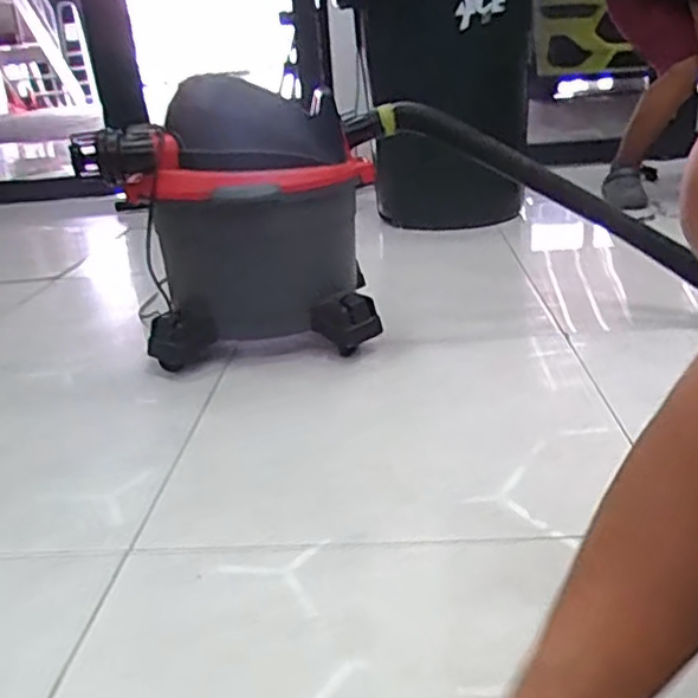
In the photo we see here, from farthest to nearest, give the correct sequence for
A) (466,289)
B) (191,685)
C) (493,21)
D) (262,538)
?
(493,21), (466,289), (262,538), (191,685)

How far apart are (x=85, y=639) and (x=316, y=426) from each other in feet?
1.61

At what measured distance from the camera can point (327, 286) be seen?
4.790 ft

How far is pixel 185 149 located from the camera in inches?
47.33

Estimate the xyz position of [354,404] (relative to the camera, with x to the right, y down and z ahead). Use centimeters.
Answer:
(0.8, 8.6, 116.7)

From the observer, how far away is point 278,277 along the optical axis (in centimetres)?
137.3

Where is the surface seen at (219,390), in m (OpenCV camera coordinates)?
(-0.210, 0.068, 1.210)

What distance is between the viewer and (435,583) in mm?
736

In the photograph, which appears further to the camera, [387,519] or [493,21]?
[493,21]

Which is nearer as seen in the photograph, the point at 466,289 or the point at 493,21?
the point at 466,289

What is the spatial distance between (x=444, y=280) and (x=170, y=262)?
61.6cm

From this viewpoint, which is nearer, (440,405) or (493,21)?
(440,405)

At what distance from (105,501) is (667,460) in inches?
28.67

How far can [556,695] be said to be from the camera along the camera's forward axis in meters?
0.35

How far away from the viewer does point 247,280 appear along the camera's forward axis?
4.441 feet

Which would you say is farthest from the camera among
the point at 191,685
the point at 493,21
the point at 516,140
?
the point at 516,140

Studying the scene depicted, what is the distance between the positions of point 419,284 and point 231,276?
18.28 inches

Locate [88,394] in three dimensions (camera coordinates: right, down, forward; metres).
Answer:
(-0.451, 0.079, 1.287)

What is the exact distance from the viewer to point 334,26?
2.07 meters

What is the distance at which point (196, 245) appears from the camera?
129.9cm

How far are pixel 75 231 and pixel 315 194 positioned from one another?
1835 millimetres

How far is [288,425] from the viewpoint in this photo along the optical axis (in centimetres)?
111.3

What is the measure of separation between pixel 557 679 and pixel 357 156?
111.5 cm
